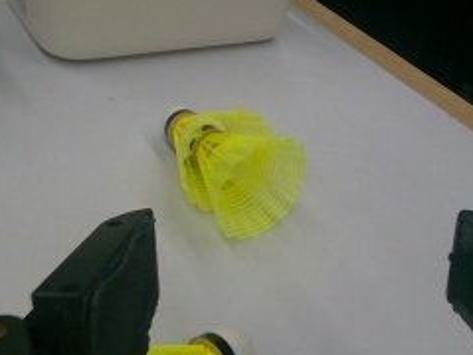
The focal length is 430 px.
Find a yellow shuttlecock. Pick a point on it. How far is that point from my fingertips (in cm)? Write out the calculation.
Where the fingertips would meet: at (300, 241), depth ≈ 11.2 cm
Yellow shuttlecock: at (260, 159), depth ≈ 26.7 cm
Forward = object depth - fingertip depth = 26.7 - 11.2 = 15.5 cm
Right of the fingertips ≈ -1.2 cm
Down from the fingertips ≈ -3.9 cm
Straight-line distance = √(forward² + right² + down²) = √(15.5² + (-1.2)² + (-3.9)²) = 16.0 cm
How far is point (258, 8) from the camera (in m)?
0.401
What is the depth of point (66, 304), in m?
0.064
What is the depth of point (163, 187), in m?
0.270
